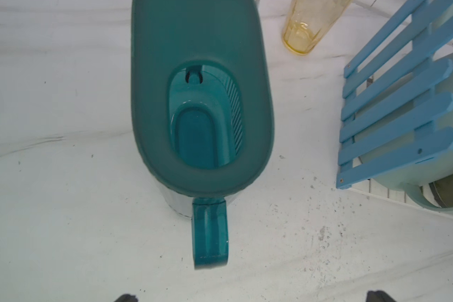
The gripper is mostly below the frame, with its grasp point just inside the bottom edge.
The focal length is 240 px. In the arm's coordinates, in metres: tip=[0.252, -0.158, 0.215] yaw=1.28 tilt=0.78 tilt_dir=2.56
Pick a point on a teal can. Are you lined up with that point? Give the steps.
Teal can: pixel (201, 29)
Going straight down, the gripper lands at: (192, 258)
Error right in the image ≈ -0.016 m, ignoring height (the point only appears right of the landing spot because of the viewpoint)
Error up in the image ≈ 0.145 m
Image right, in the arm's axes = (cos(yaw), sin(yaw)) = (cos(1.28), sin(1.28)) = (0.287, 0.958)
Image up, in the arm's axes = (-sin(yaw), cos(yaw)) = (-0.958, 0.287)
Move = error right * image right + error up * image up = -0.016 * (0.287, 0.958) + 0.145 * (-0.958, 0.287) = (-0.144, 0.026) m
Goal = tip + move = (0.252, -0.158) + (-0.144, 0.026) = (0.108, -0.132) m
Length of the move = sqrt((-0.144)^2 + 0.026^2) = 0.146 m
Lined up (within 0.02 m)? 0.146 >= 0.02, so no
